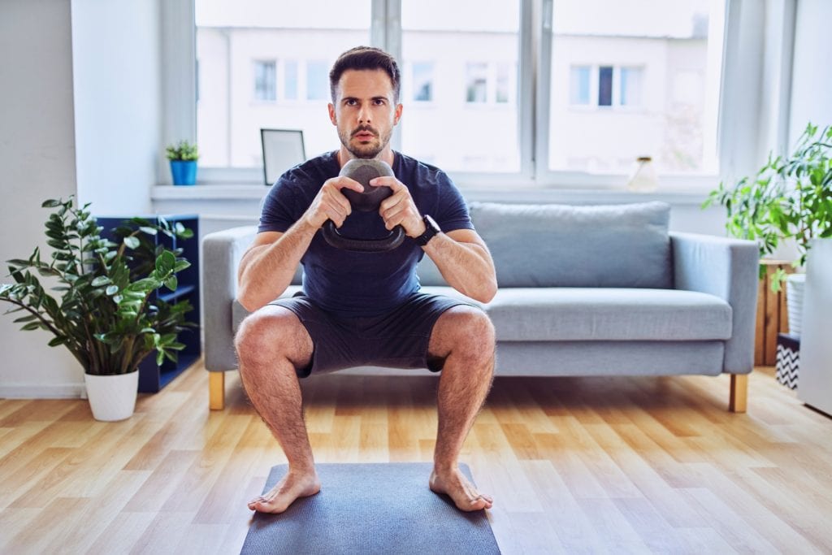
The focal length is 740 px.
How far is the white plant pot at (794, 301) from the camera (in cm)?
315.4
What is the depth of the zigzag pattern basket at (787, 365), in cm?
309.0
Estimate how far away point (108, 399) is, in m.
2.525
